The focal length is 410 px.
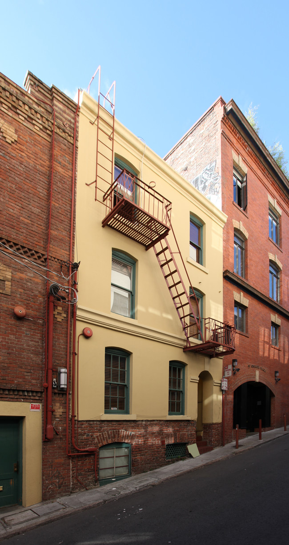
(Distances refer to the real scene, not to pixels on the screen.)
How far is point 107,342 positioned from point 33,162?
16.6 feet

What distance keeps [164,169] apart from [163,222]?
1966 mm

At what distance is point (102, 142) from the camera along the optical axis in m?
12.4

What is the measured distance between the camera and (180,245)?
14.8m

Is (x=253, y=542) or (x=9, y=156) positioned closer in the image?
(x=253, y=542)

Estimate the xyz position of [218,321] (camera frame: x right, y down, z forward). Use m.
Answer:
(2.80, 1.83, 15.42)

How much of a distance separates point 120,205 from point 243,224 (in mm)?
10191

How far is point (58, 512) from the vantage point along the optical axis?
8062mm

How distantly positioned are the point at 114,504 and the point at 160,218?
8.76 metres

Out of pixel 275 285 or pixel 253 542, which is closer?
pixel 253 542

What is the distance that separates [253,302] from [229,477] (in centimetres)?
1035

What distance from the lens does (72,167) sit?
11125mm

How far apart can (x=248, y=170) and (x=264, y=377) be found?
10.3 metres

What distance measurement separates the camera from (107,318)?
11156mm

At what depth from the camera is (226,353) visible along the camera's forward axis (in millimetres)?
14773

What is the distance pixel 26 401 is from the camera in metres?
8.88

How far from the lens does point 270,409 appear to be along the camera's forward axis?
1997cm

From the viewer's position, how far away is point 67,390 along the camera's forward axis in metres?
9.55

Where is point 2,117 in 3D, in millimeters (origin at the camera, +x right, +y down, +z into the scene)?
(-3398, -3717, 9828)

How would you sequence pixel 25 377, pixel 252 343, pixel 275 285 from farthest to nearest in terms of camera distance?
pixel 275 285 → pixel 252 343 → pixel 25 377

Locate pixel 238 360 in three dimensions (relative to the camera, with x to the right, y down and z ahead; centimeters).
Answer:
(390, 366, 1712)

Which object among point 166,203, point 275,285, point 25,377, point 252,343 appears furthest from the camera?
point 275,285

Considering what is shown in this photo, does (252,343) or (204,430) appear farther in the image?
(252,343)
